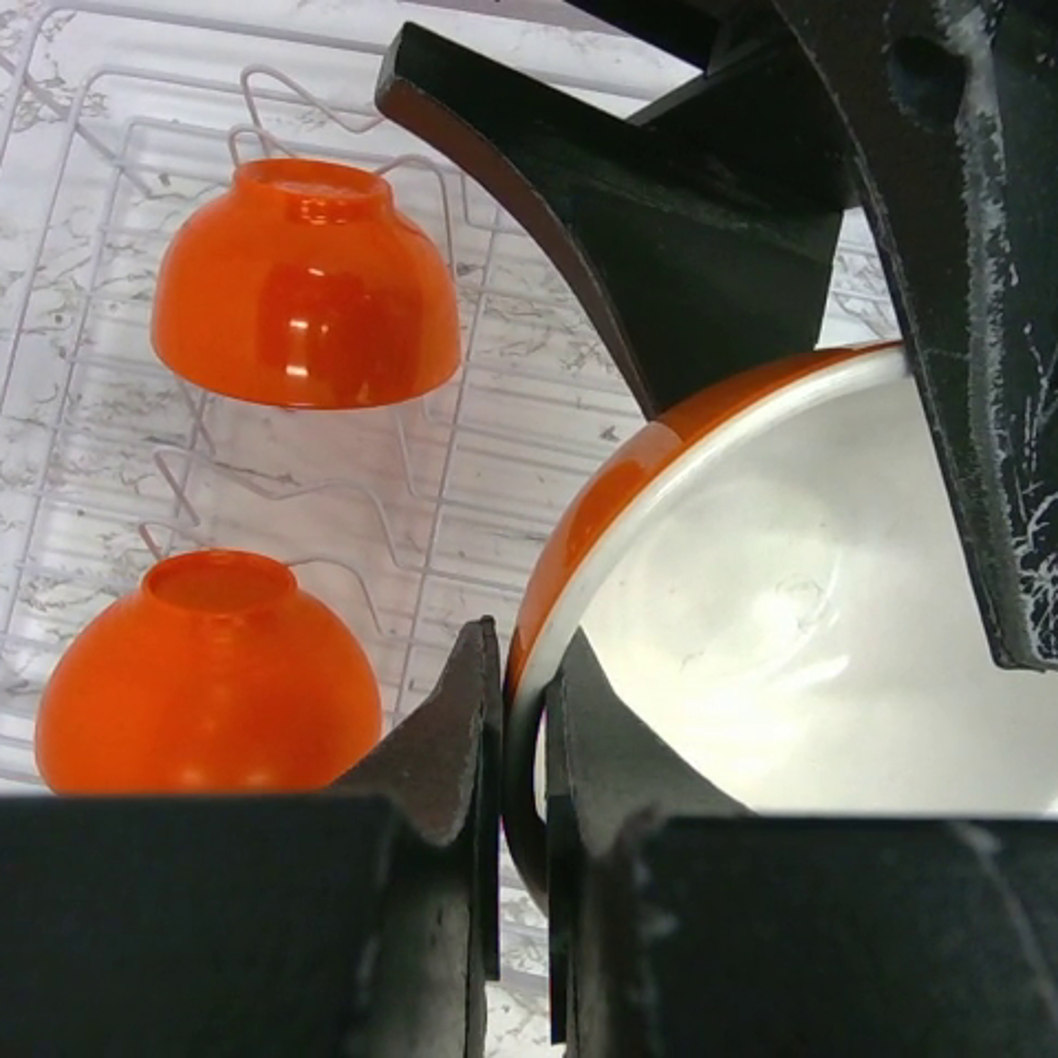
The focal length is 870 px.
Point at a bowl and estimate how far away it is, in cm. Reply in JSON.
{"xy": [303, 296], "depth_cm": 27.3}
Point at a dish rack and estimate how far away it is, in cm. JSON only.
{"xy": [69, 461], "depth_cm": 38.6}
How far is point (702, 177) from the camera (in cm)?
17.0
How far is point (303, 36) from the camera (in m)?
0.40
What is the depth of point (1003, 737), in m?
0.16
